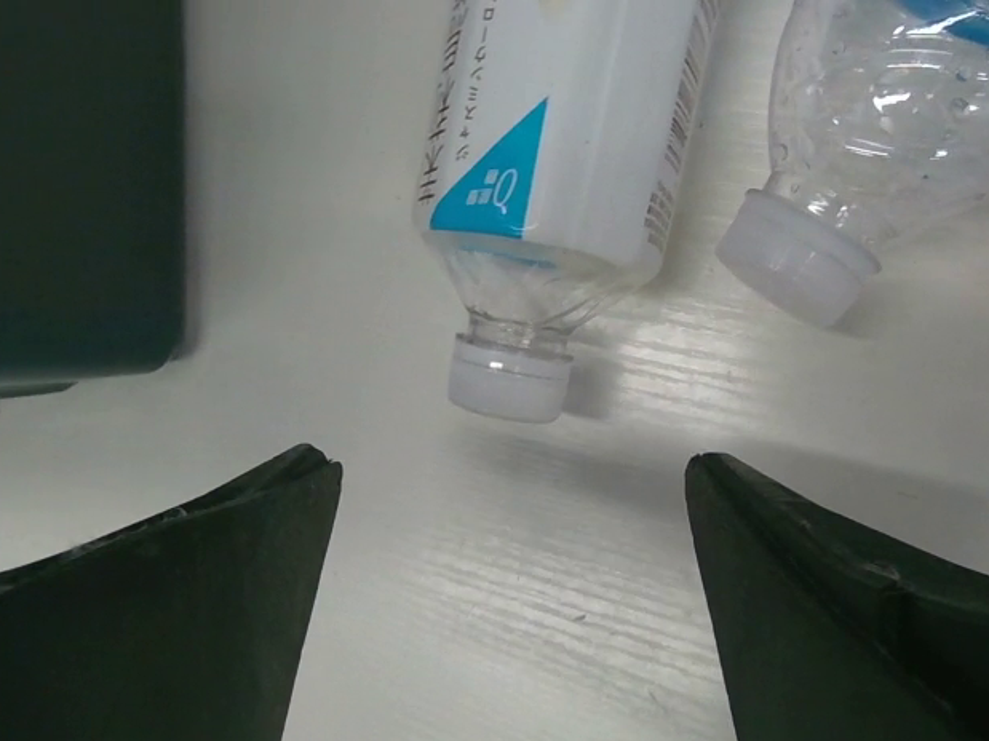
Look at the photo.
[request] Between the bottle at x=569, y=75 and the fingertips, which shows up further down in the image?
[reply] In the image, the fingertips appear further down.
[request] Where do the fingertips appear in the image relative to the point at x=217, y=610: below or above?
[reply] The fingertips appear above the point at x=217, y=610 in the image.
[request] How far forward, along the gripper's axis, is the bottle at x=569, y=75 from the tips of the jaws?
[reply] That'd be 0.056 m.
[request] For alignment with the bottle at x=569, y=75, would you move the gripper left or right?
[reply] I'd say right.
